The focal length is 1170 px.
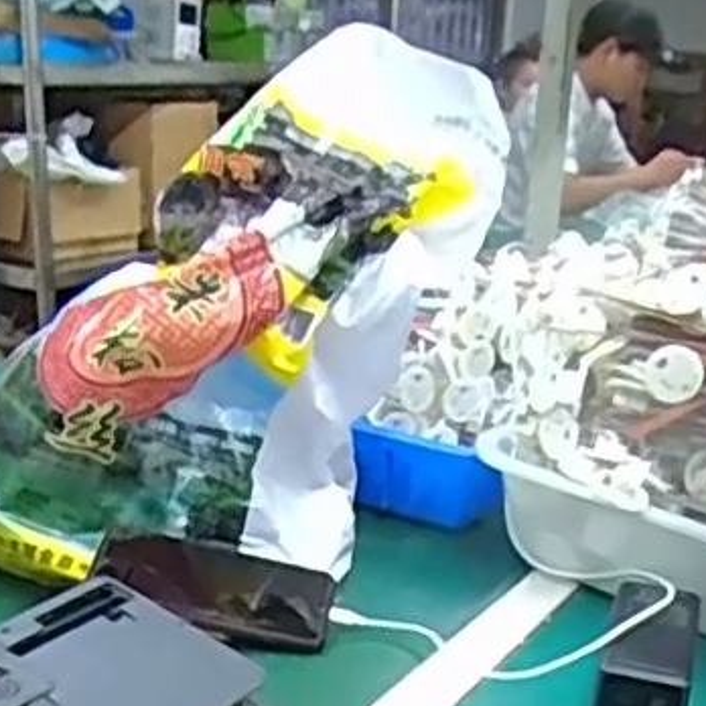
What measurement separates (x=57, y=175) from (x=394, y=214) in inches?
69.18

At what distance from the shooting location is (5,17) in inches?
85.77

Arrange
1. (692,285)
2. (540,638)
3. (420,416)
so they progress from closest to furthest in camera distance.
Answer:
(540,638) < (692,285) < (420,416)

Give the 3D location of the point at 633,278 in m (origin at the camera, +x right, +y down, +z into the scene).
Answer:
(0.216, -0.057, 0.904)

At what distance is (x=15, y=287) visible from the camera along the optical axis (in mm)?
2443

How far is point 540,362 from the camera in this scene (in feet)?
2.794

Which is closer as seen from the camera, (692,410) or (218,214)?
(692,410)

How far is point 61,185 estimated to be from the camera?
8.232 feet

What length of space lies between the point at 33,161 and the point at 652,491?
1834 millimetres

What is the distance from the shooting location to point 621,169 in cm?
258.4

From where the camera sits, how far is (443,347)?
1.048 meters

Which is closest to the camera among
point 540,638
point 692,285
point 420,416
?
point 540,638

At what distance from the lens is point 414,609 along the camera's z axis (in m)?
0.816

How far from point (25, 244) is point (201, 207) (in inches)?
64.38

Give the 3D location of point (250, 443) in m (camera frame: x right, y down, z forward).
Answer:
(-0.075, 0.066, 0.862)

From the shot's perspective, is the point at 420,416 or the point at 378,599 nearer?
the point at 378,599

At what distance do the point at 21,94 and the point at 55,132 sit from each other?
0.194m

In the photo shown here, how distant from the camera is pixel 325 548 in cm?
86.6

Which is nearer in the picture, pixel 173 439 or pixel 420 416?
pixel 173 439

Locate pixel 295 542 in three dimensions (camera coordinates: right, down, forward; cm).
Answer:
(-4.2, 13.8, 85.0)

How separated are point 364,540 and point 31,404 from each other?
0.913 feet

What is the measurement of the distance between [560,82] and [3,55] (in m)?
1.109

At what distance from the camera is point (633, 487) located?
77.8 cm
